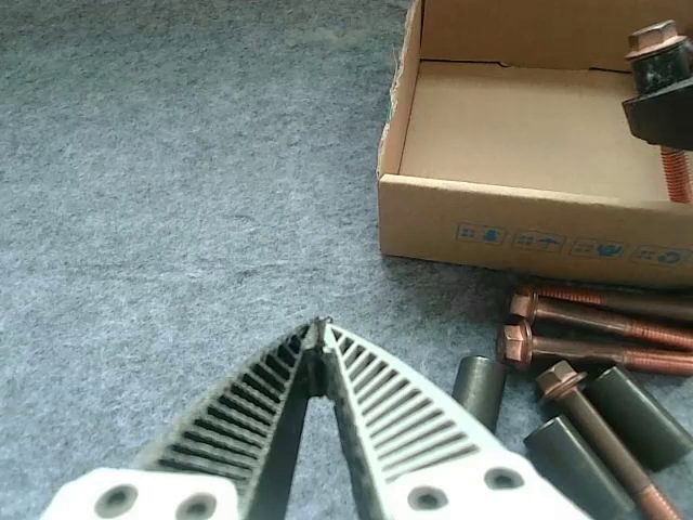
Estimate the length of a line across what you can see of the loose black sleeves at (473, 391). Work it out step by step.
True size ≈ 1.7 cm
Endpoints: (453, 387), (502, 397)
Size in the image = √((502 - 453)² + (397 - 387)²) = 50 px
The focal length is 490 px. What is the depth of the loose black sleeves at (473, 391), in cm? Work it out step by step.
Distance = focal length · true size / size in the image = 490 · 1.7 / 50 = 16.7 cm
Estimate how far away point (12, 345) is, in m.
0.216
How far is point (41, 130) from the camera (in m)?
0.293
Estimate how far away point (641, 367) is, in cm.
18.7
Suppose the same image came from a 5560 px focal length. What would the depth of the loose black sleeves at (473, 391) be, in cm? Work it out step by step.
Distance = focal length · true size / size in the image = 5560 · 1.7 / 50 = 189.0 cm
